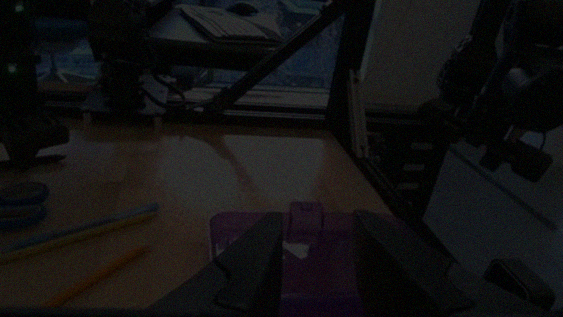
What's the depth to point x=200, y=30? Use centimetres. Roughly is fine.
100

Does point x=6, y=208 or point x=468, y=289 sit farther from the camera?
point x=6, y=208

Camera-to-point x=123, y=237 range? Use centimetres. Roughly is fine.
39

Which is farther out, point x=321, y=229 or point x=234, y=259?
point x=321, y=229

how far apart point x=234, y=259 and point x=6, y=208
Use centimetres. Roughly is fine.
42

